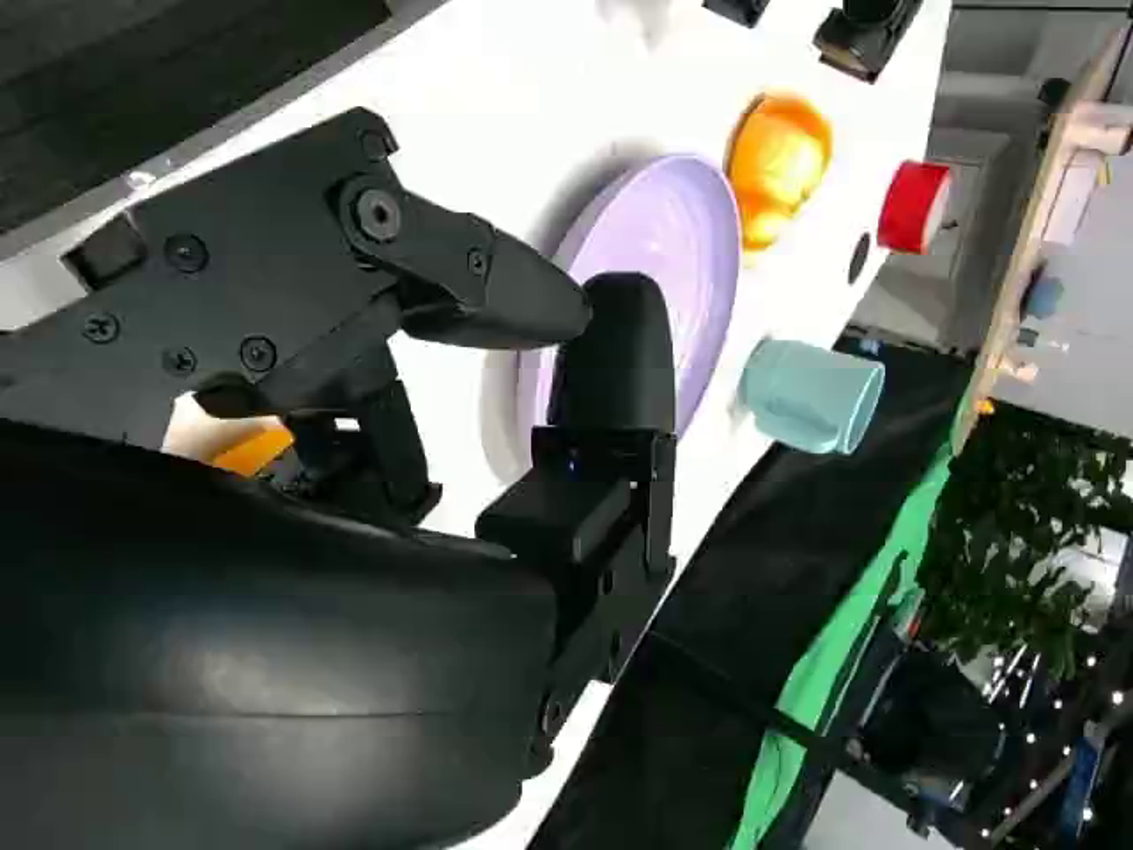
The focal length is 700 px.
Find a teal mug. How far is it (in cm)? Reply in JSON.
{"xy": [811, 397], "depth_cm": 54.0}
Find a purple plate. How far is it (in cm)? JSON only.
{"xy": [662, 222], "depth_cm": 36.7}
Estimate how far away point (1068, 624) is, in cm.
389.7
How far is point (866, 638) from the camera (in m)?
1.196
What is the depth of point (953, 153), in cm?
199.6
